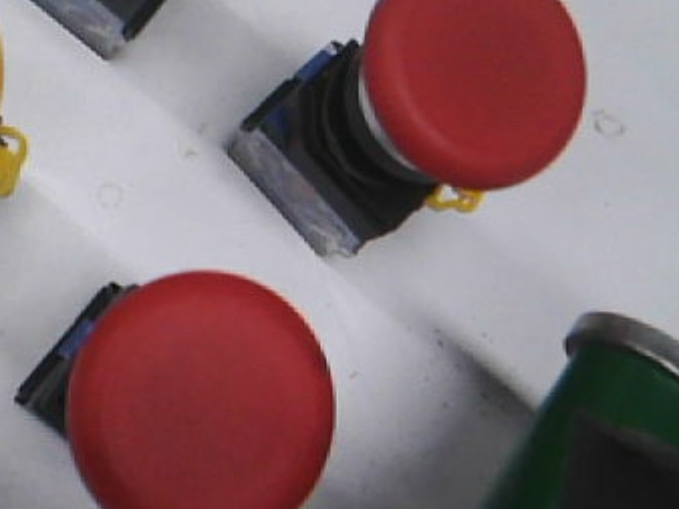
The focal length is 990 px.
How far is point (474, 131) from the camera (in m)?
0.153
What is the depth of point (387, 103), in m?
0.151
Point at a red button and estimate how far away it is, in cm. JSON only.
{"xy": [200, 387], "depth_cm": 13.6}
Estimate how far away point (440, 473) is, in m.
0.225
